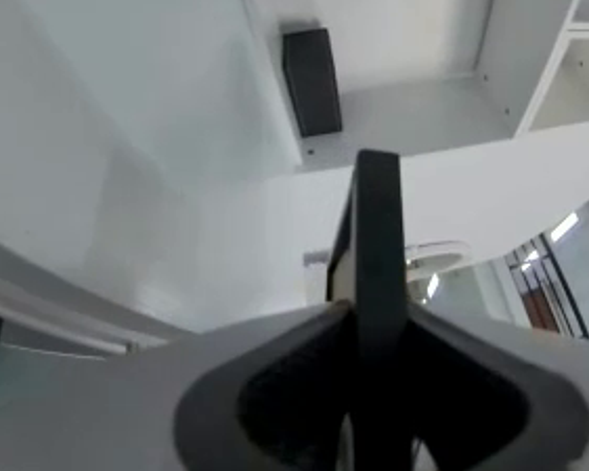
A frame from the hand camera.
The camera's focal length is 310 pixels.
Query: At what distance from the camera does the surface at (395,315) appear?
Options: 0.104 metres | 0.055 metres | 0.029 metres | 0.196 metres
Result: 0.104 metres
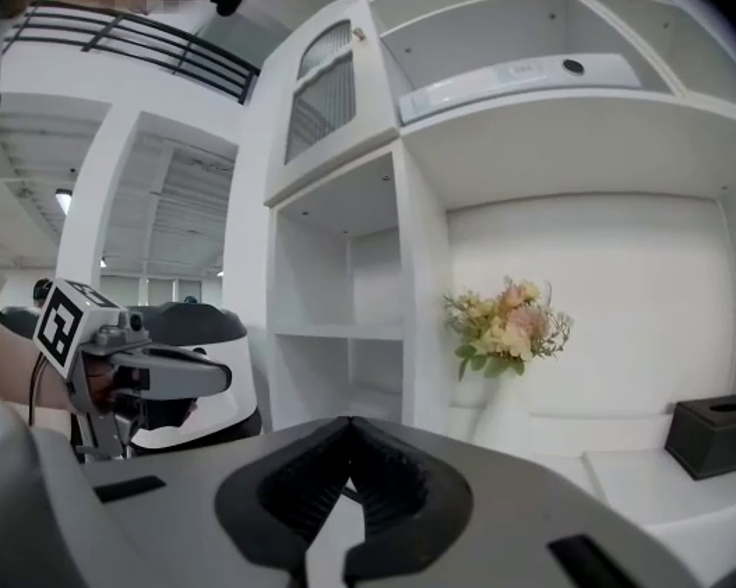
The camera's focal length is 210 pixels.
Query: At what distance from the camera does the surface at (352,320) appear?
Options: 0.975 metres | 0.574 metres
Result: 0.574 metres
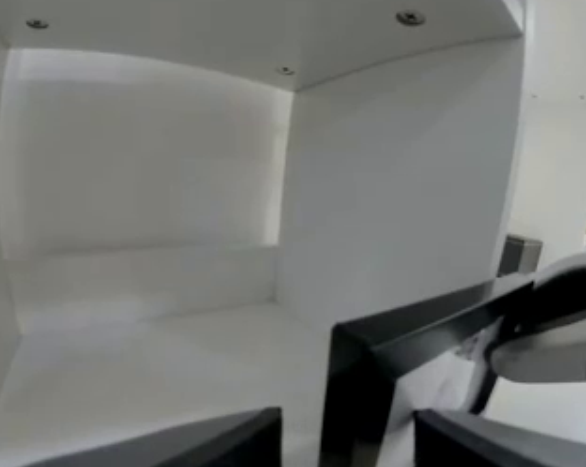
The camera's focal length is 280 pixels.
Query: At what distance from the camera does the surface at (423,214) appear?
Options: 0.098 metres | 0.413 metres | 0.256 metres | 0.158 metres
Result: 0.158 metres
